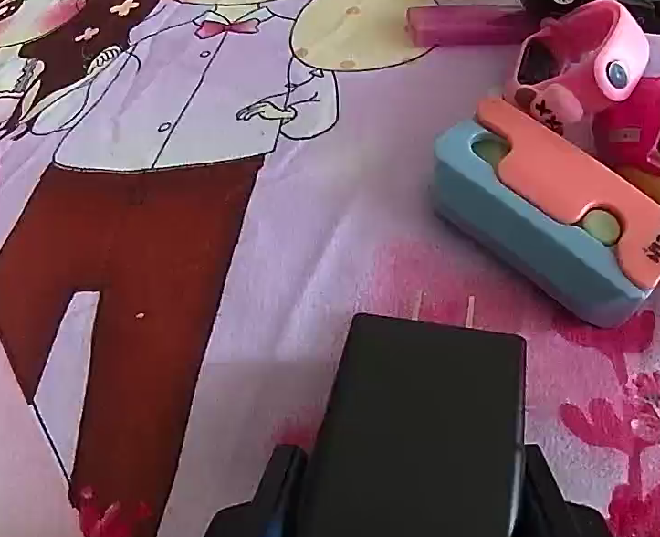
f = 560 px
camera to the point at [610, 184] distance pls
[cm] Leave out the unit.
13.5

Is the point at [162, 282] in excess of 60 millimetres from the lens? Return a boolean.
True

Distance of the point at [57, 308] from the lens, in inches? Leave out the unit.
5.8

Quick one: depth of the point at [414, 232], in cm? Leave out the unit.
15.2

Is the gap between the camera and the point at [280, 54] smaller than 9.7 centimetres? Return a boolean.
False

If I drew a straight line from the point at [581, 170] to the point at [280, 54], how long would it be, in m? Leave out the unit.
0.120

